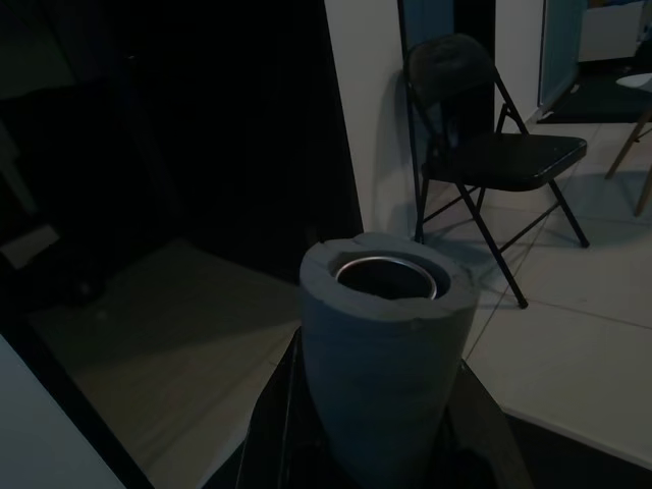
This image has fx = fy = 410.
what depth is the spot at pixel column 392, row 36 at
115.8 cm
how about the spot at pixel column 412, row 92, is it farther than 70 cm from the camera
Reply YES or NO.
YES
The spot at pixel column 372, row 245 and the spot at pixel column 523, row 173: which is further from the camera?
the spot at pixel column 523, row 173
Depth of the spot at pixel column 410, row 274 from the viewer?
7.4 cm
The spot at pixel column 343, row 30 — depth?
99.3 cm
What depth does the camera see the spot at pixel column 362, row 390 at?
5.7 cm
